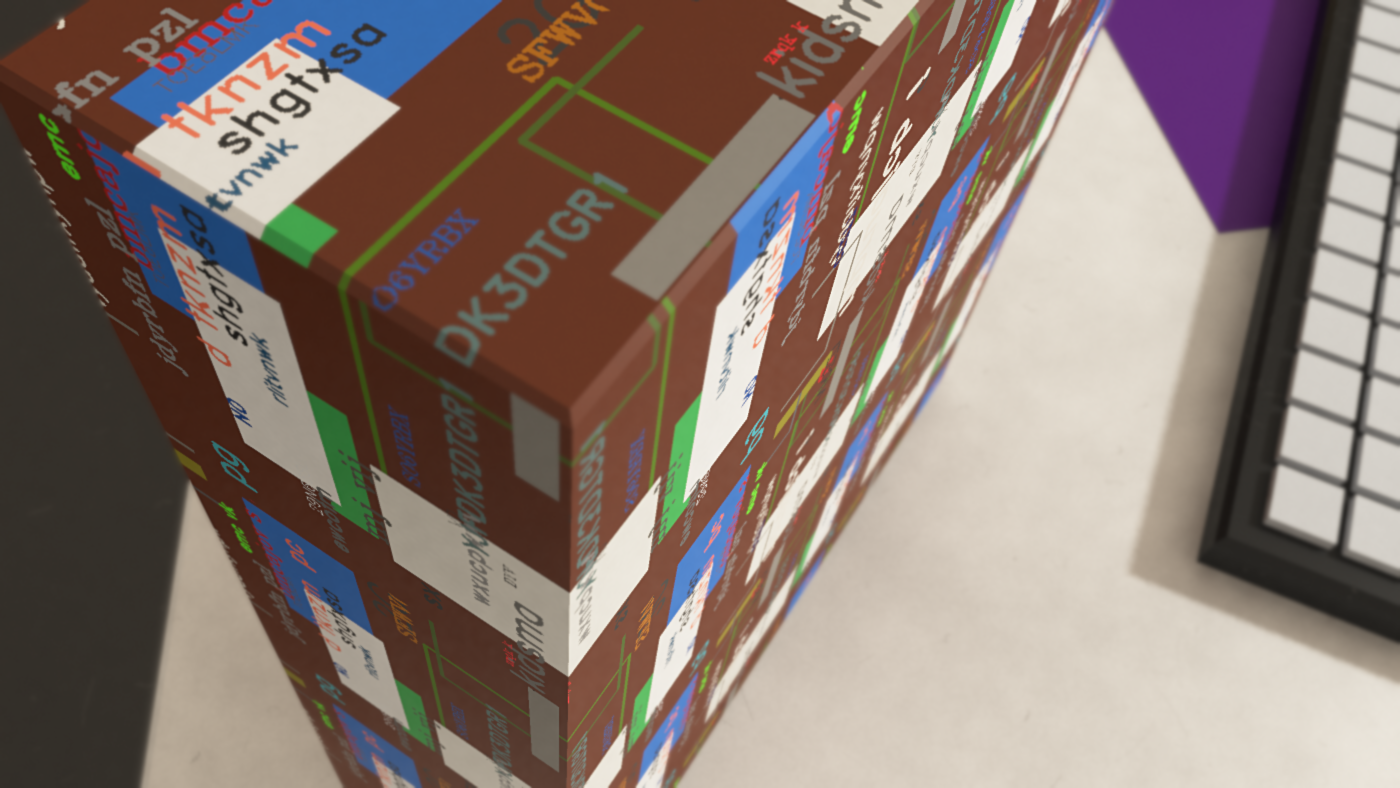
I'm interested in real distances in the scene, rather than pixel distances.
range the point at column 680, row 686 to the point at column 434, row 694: 5 cm
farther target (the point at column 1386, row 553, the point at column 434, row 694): the point at column 1386, row 553
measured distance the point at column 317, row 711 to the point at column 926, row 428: 18 cm
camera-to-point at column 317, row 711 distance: 20 cm
